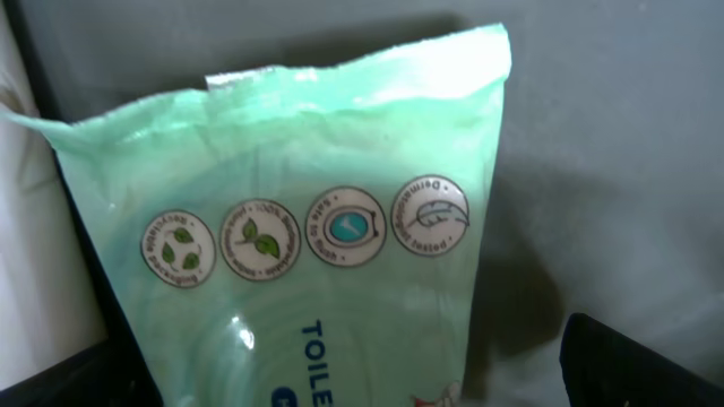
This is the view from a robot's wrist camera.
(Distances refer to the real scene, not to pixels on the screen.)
How far does the point at 208,79 sit from the point at 683,355? Roughly is fine. about 14 centimetres
Estimate the distance from the camera to the point at 683,355. Roughly is fine. about 10 centimetres
Tell me the distance from the camera to the point at 668,39. Roughly is fine. about 8 centimetres
Could you work out the distance between the point at 26,362 and the point at 37,191? Roughly is fine. about 4 centimetres
Tell me how far it is between the point at 691,352 and the point at 683,39. Roughly is fine. about 8 centimetres
Does the point at 683,39 sit beyond the 20 centimetres mark from the camera? (Y/N) N
How far away from the viewer does the point at 691,352 sit? Roughly is fine. about 10 centimetres
Range to the point at 208,79? Roughly is fine. about 8 centimetres
